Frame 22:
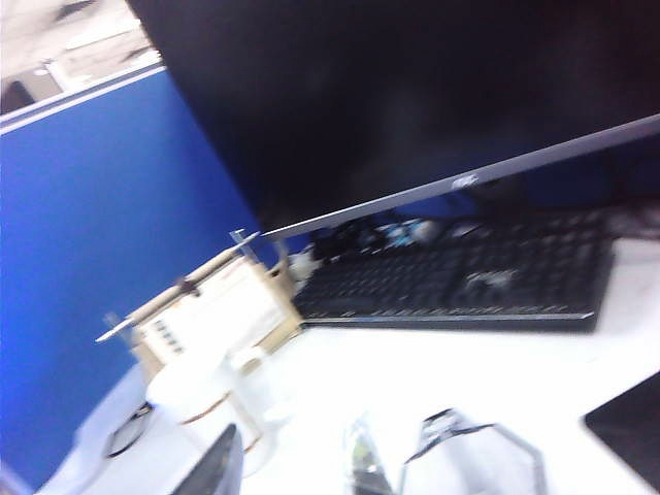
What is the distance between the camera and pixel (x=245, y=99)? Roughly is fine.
roughly 59 cm

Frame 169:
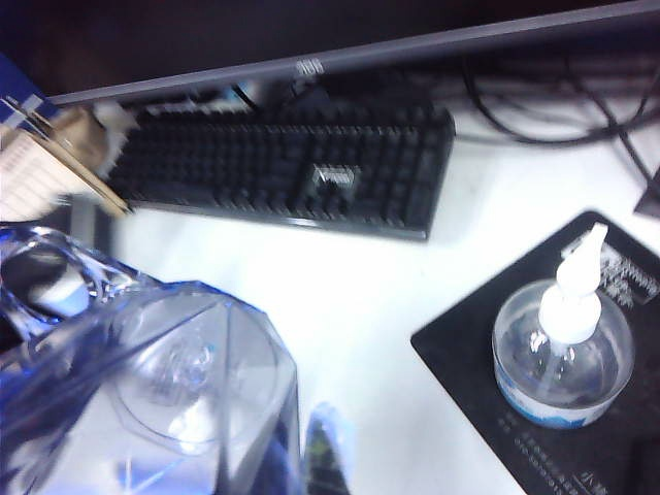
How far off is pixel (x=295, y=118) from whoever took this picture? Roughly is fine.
roughly 54 cm

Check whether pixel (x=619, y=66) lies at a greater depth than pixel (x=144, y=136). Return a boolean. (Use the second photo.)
false

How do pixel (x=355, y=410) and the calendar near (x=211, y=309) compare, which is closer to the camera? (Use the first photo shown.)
pixel (x=355, y=410)

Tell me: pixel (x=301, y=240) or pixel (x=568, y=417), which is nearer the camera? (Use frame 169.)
pixel (x=568, y=417)

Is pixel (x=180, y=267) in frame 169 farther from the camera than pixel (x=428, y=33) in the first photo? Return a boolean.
true

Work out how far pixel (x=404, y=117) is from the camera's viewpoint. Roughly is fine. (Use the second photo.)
roughly 48 cm

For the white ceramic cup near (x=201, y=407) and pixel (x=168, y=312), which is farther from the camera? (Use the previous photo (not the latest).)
pixel (x=168, y=312)

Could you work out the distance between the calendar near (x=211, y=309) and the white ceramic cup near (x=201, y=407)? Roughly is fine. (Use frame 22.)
roughly 22 cm

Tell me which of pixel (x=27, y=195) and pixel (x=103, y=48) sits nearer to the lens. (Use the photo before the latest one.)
pixel (x=27, y=195)

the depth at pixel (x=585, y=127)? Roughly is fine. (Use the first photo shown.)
roughly 44 cm

